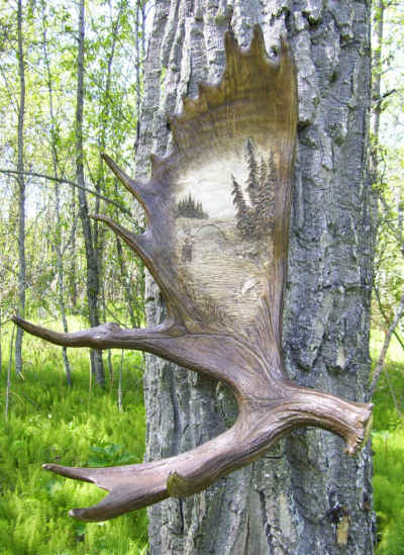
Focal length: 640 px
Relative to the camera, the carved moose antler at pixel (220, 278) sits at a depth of 1097 millimetres.
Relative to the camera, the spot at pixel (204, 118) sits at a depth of 1145 millimetres.
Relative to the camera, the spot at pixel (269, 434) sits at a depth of 952 millimetres.
